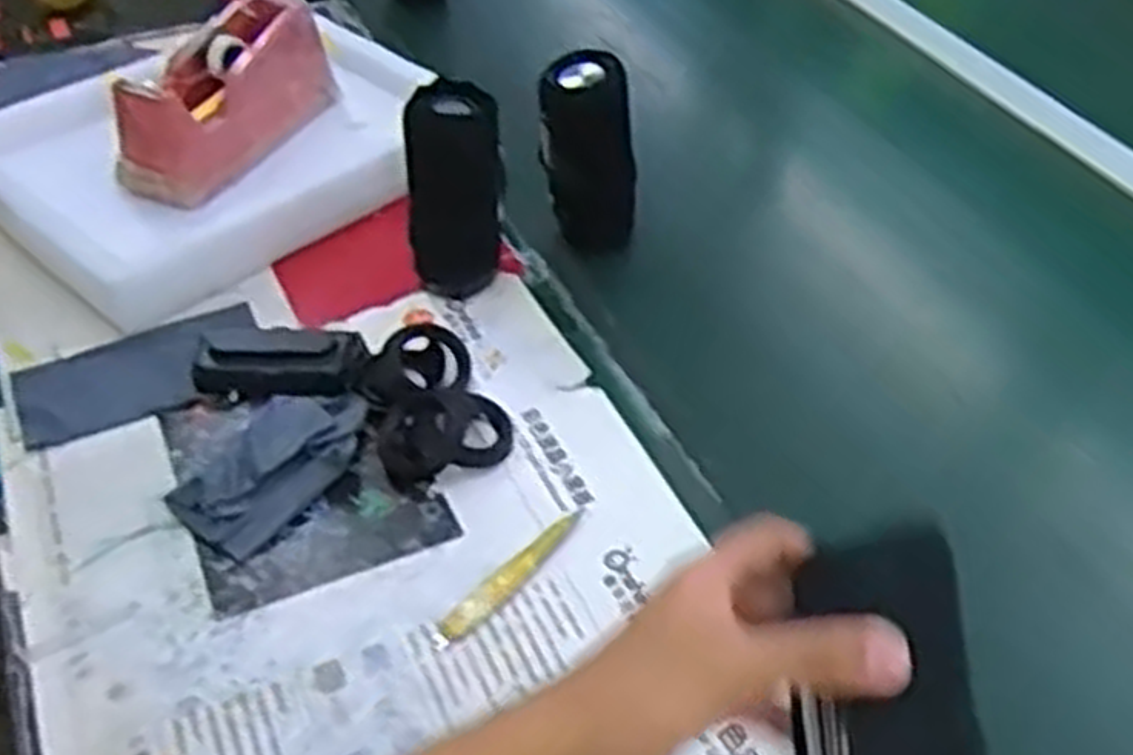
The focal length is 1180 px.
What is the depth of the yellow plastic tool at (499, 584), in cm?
68.1
